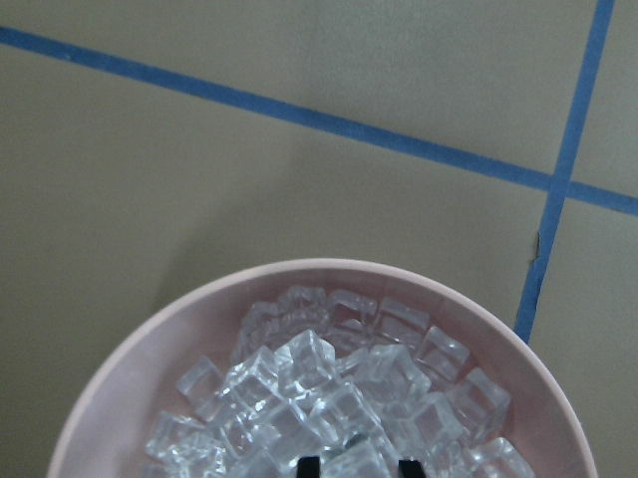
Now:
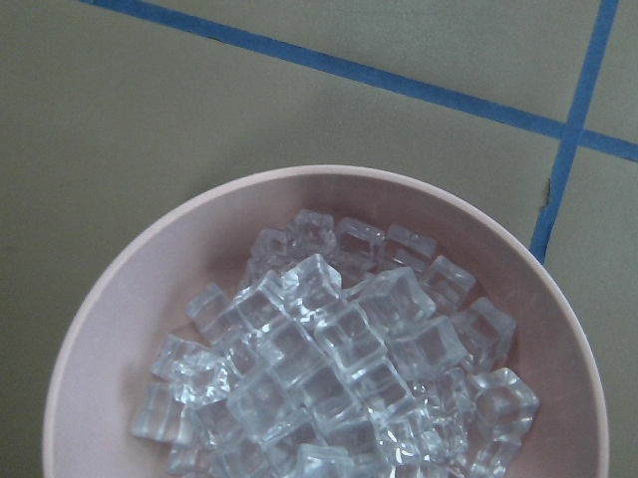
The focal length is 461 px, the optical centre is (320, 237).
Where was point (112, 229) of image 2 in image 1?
[97, 294]
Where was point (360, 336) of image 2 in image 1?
[355, 415]
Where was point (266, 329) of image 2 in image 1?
[260, 406]
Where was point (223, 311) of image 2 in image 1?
[217, 392]
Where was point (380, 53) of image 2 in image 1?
[366, 107]
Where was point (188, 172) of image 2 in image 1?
[175, 234]
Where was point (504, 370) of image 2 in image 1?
[500, 440]
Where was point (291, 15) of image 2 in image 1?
[275, 70]
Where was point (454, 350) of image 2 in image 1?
[450, 426]
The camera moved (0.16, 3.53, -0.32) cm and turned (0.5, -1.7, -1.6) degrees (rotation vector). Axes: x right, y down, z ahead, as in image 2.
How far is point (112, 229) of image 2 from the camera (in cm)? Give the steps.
In image 1: (97, 294)
Lens distortion: small
Corrected for the turn = (97, 294) rotated by (-0.5, 1.7, 1.6) degrees = (112, 291)
Disparity in y = 291 - 229 = 62 px
Pixels from centre = 291 - 237 = 54 px
Depth = (focal length * move down - pixels from centre * move ahead) / disparity = (461 * 3.53 - 54 * (-0.32)) / 62 = (1627.33 - (-17.28)) / 62 = 1644.61 / 62 = 26.5 cm
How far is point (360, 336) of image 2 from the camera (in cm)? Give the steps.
In image 1: (355, 415)
Lens distortion: small
Corrected for the turn = (355, 415) rotated by (-0.5, 1.7, 1.6) degrees = (364, 421)
Disparity in y = 421 - 336 = 85 px
Pixels from centre = 421 - 237 = 184 px
Depth = (focal length * move down - pixels from centre * move ahead) / disparity = (461 * 3.53 - 184 * (-0.32)) / 85 = (1627.33 - (-58.88)) / 85 = 1686.21 / 85 = 19.8 cm
